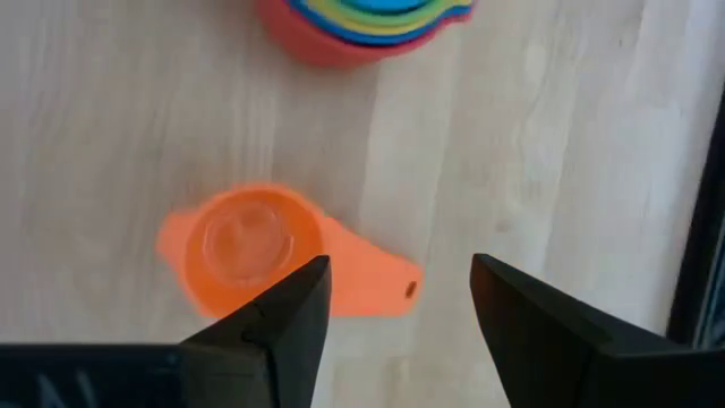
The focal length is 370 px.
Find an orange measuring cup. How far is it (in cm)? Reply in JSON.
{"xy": [238, 243], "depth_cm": 16.9}
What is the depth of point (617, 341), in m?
0.058
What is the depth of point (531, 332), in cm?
7.3
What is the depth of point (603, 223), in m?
0.267
